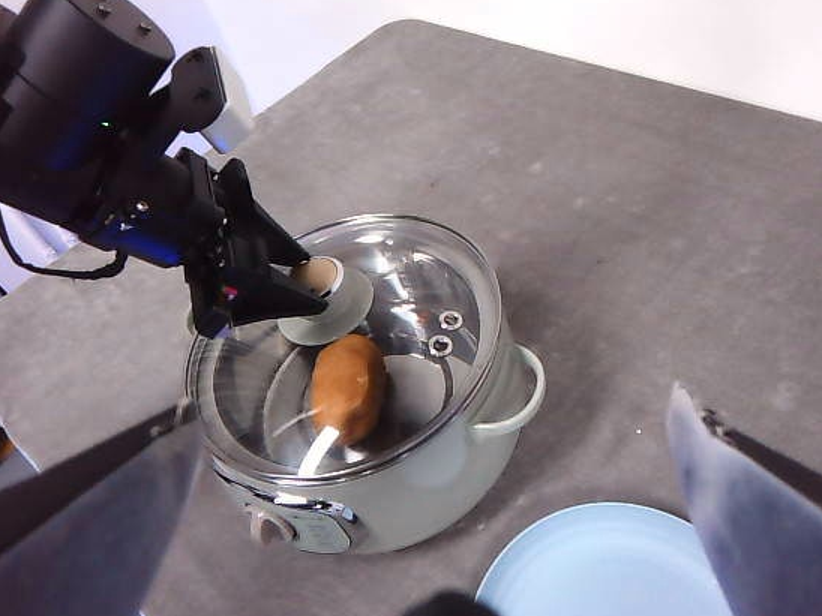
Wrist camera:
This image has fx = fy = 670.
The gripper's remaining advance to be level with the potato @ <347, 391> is 32.2 cm.
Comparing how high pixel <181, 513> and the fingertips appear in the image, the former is lower.
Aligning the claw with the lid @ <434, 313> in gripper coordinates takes 0.5 cm left and 15.3 cm down.
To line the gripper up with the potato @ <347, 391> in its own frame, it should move 6.8 cm left and 17.9 cm down.
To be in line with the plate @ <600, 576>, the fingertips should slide 11.2 cm right.
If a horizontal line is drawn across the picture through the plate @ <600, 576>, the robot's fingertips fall above it.
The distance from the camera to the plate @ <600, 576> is 47.2 cm.
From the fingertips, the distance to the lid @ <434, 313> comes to 43.5 cm.
